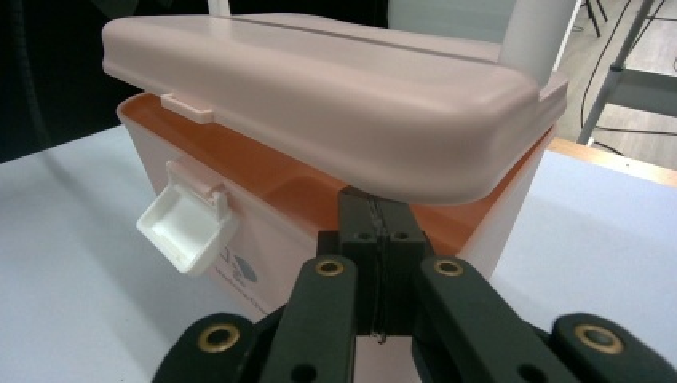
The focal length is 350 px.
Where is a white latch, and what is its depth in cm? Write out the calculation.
Location: (187, 222)
Endpoints: (169, 260), (214, 172)
Apparent size = sqrt((214 - 169)**2 + (260 - 172)**2) = 99 px
Real size ~ 4.3 cm
Distance = focal length * real size / apparent size = 350 * 4.3 / 99 = 15.2 cm
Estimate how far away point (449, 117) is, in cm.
6.8
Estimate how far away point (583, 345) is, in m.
0.051
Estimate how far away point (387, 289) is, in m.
0.077
